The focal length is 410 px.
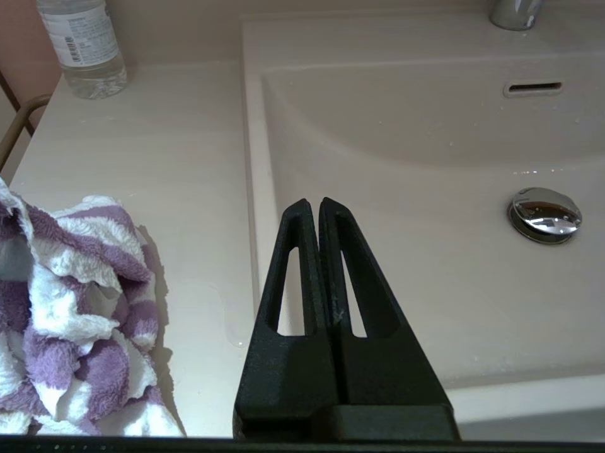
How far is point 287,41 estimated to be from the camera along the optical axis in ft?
1.512

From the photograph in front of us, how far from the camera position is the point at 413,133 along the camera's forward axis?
0.470 m

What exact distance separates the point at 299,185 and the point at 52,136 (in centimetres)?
27.6

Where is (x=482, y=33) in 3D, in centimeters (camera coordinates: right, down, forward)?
(20.2, -21.9, 47.4)

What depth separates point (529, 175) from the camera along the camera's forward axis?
0.468m

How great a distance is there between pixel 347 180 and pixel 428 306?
16.4 centimetres

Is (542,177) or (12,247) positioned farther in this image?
(542,177)

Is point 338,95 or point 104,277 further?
point 338,95

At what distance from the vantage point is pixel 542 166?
0.476 m

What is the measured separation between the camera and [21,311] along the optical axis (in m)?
0.183

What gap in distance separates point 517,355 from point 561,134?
10.88 inches

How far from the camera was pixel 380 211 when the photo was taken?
427mm

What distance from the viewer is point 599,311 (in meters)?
0.364

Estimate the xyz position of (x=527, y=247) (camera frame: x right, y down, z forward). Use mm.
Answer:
(217, 21, 407)

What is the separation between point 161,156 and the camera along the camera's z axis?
16.45 inches

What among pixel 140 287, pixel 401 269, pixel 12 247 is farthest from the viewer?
pixel 401 269

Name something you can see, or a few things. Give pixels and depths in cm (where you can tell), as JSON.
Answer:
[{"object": "chrome drain plug", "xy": [544, 215], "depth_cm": 42.4}, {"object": "towel", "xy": [7, 296], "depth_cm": 17.6}, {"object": "clear water bottle", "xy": [83, 44]}, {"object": "sink basin", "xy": [441, 277], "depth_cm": 37.8}]

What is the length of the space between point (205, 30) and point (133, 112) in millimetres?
140
